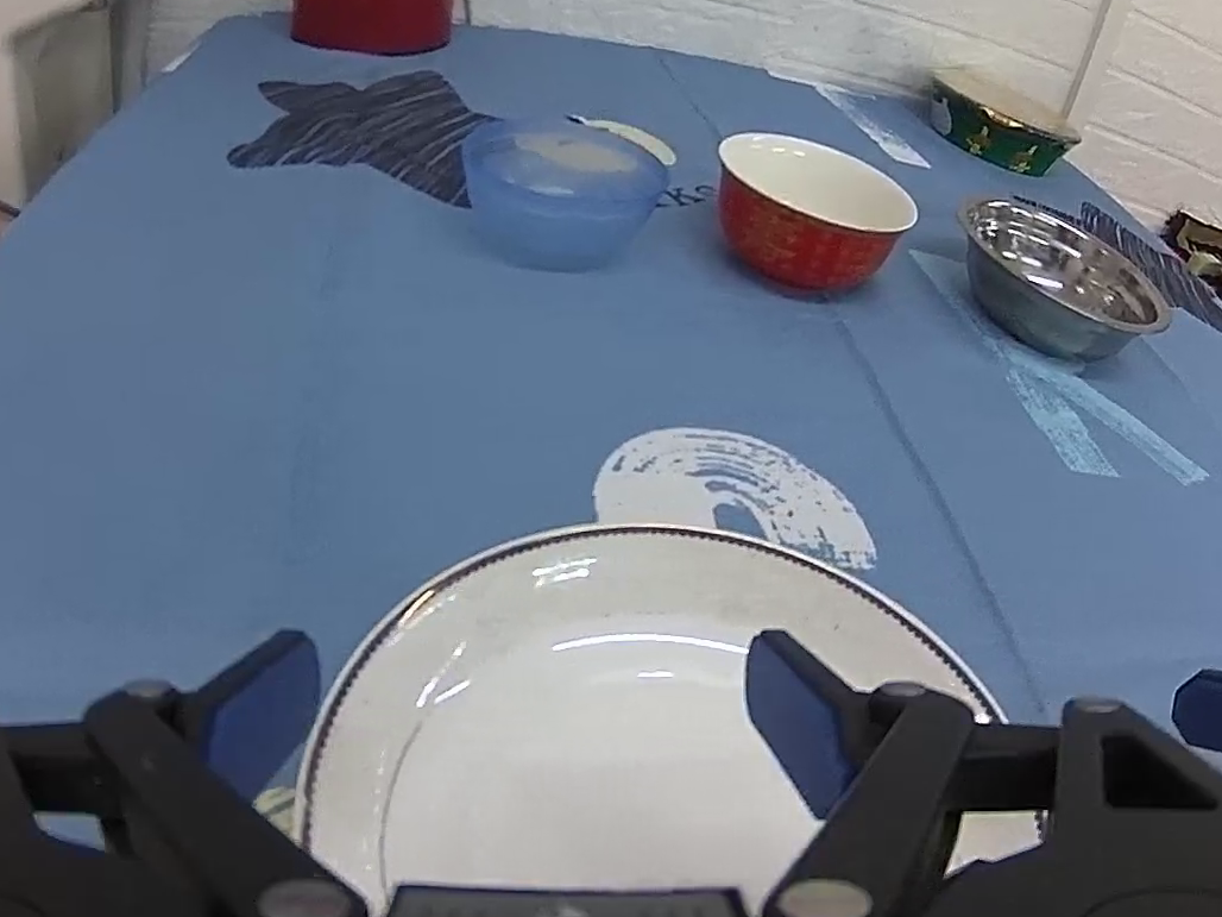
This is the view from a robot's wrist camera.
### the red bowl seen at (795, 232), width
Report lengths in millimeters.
Roughly 89mm

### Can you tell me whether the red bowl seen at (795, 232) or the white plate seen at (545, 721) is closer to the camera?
The white plate

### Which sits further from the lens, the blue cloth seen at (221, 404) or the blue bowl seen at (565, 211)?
The blue bowl

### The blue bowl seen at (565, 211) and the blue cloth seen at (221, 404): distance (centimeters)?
Roughly 16.9cm

